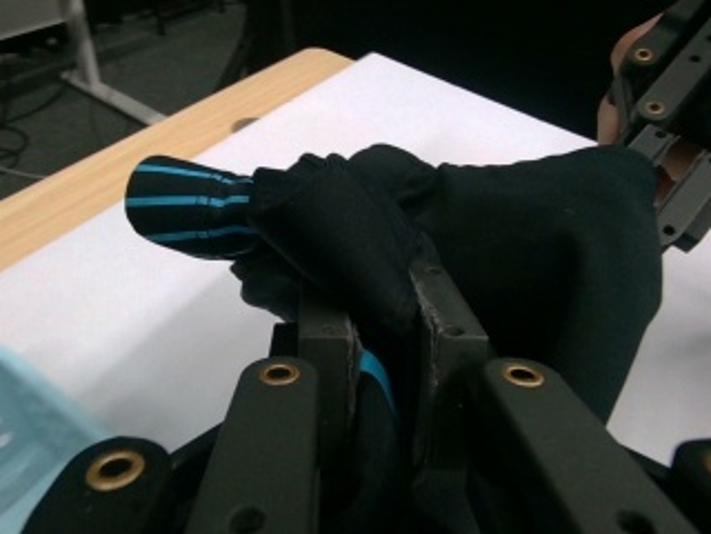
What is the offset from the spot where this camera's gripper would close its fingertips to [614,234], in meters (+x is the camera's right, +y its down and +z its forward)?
(0.057, -0.015, 0.003)

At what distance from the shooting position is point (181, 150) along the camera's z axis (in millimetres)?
502

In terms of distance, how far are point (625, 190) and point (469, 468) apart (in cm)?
8.2

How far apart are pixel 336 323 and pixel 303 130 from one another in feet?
1.555

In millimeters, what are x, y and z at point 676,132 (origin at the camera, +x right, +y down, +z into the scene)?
(113, -48, 175)

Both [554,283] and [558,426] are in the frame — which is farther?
[554,283]

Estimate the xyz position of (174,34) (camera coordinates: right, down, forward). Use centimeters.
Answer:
(-80.4, -103.0, 208.6)

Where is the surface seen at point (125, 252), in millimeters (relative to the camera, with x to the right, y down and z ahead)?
(-183, -12, 372)

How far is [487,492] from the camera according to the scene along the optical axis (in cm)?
7.0

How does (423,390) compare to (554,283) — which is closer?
(423,390)

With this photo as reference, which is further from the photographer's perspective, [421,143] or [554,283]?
[421,143]

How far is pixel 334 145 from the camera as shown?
51.5 cm

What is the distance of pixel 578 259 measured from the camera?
0.375 feet

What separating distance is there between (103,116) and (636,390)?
1.762 metres

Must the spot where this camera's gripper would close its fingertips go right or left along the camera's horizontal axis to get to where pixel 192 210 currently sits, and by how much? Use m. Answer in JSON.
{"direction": "left", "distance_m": 0.042}

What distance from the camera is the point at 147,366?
312 millimetres

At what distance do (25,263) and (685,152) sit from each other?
16.05 inches

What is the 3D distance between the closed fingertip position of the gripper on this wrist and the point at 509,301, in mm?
40

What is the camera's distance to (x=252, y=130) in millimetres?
512

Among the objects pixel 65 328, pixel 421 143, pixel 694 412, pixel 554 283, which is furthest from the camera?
pixel 421 143

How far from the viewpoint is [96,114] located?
1617 mm

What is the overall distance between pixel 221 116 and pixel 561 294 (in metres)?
0.515

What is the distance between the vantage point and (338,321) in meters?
0.085

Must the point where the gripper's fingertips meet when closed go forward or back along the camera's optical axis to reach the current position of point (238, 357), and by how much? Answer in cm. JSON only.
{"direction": "forward", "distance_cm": 21.5}

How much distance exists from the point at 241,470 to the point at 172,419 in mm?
268

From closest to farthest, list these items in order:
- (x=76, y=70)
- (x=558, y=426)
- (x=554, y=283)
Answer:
(x=558, y=426) < (x=554, y=283) < (x=76, y=70)

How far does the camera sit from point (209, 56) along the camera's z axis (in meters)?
1.997
